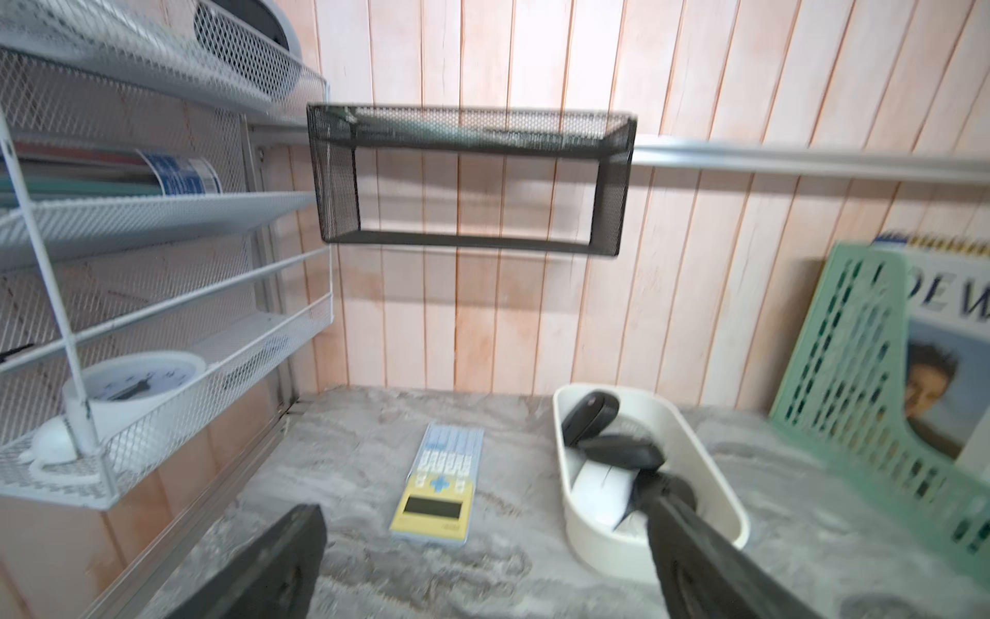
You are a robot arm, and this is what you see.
how much distance between gripper fingers and the white mouse at (x=603, y=484)
Use meters. Digits only.
0.34
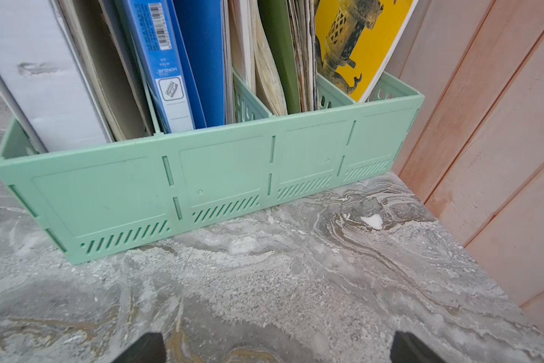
how much distance between gripper fingers and the storage box at (x=113, y=196)
Use meters. Digits only.
0.15
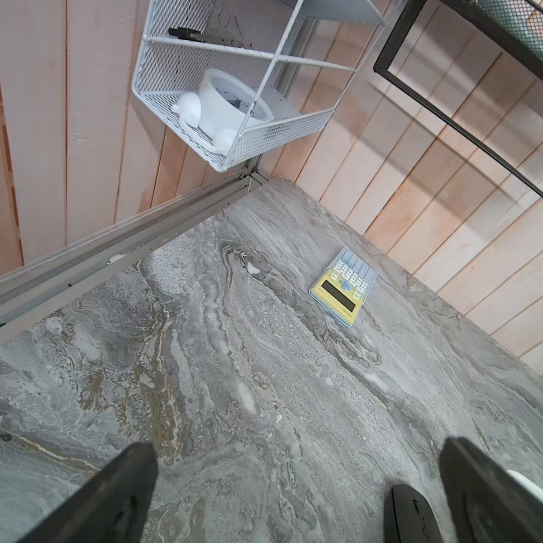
how much distance between gripper fingers and the black mouse at (x=410, y=519)
Use meters. Digits only.
0.27
